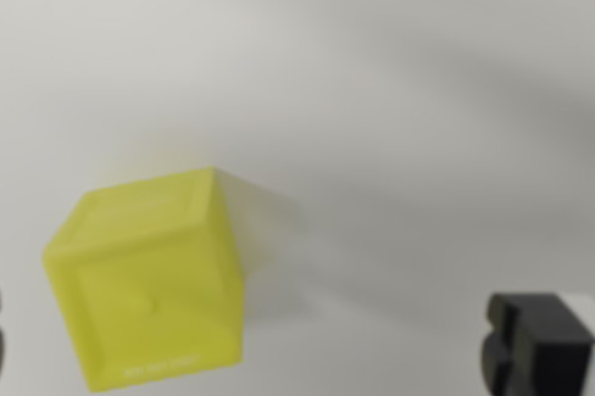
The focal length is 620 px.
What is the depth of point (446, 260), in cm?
25.5
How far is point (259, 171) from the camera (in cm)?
24.5
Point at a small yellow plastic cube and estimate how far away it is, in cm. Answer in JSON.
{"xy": [143, 262], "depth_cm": 20.0}
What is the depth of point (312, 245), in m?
0.253
